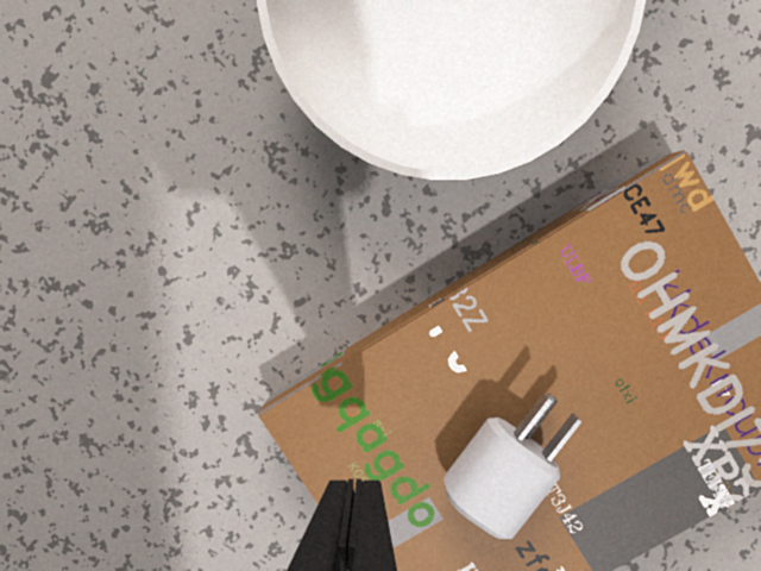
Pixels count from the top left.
[INFO] the bowl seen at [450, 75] side relative to gripper (left/right): right
[INFO] the book side relative to gripper (left/right): right
[INFO] the charger side relative to gripper (left/right): right
